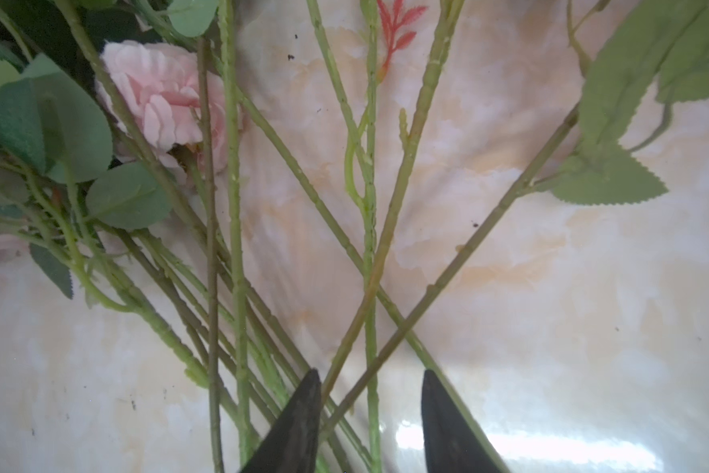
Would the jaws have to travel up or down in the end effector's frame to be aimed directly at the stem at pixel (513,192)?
Up
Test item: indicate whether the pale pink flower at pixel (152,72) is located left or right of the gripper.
Left
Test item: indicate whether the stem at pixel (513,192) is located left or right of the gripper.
Right
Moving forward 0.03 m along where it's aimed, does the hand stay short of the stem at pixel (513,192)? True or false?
True
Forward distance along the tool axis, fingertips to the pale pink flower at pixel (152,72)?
Approx. 0.084 m
